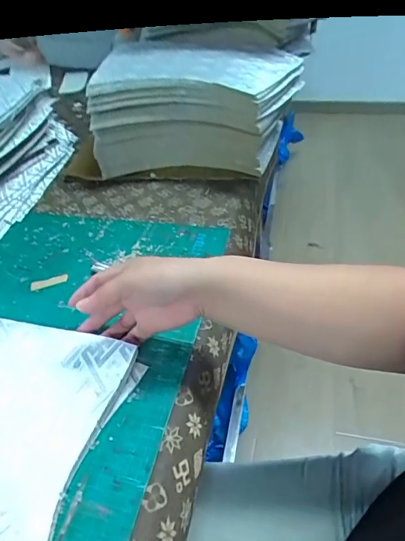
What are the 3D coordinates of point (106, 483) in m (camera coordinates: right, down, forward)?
(-0.078, 0.173, 0.351)

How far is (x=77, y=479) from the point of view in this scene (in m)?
0.35

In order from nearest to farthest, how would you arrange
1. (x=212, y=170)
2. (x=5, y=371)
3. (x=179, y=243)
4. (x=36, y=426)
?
(x=36, y=426)
(x=5, y=371)
(x=179, y=243)
(x=212, y=170)

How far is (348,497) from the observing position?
44.9cm

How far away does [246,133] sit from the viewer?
2.005 ft

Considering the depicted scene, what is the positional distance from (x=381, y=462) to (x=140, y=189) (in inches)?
19.64

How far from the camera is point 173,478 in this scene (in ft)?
1.19

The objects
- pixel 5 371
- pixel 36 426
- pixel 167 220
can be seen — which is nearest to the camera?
pixel 36 426

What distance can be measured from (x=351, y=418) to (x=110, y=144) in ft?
2.99

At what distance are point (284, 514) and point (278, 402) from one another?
80.2cm

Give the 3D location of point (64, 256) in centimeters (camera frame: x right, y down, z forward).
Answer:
(-18.2, -1.8, 57.2)

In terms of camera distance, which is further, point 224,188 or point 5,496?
point 224,188

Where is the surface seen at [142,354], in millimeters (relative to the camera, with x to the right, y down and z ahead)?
(-61, 86, 444)

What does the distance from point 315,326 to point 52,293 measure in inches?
12.27

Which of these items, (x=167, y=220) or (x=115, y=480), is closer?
(x=115, y=480)

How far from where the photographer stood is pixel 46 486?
34.7 centimetres

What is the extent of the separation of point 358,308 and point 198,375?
0.17 m

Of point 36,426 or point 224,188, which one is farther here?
point 224,188

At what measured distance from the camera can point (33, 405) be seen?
0.41 meters

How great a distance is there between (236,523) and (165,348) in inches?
7.55

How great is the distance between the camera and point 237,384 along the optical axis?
110.4 centimetres

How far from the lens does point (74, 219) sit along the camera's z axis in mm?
636

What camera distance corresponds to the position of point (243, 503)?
1.491 feet
